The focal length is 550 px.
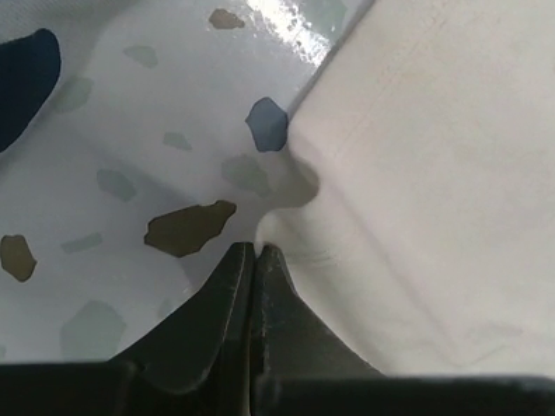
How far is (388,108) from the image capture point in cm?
15.2

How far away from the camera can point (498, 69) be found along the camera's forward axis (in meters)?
0.153

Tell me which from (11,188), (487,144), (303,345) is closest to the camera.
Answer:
(303,345)

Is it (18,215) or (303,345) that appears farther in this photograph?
(18,215)

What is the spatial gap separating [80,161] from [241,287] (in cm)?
6.0

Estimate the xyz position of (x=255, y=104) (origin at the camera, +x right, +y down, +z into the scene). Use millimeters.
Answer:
(-6, -28, 148)

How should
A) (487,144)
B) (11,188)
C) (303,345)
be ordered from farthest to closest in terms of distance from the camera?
(487,144) > (11,188) > (303,345)

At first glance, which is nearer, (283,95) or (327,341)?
(327,341)

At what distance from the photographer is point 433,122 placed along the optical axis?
0.155 meters

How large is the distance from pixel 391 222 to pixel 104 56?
0.300ft

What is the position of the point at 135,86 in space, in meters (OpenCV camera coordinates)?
(-0.036, -0.031, 0.137)

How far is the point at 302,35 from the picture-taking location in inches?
5.67

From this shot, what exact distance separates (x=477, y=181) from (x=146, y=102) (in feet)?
0.326

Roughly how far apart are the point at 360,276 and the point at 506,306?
0.058m

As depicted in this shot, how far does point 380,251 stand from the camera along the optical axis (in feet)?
0.534

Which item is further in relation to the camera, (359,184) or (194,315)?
(359,184)

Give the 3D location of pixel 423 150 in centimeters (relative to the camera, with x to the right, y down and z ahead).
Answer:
(4.3, -1.7, 15.7)

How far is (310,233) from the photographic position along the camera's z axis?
0.156 meters

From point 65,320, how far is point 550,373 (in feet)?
0.557

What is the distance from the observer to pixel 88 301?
157mm

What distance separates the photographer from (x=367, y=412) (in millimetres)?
33

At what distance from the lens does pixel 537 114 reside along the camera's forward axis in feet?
0.527

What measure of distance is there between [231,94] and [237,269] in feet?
0.164
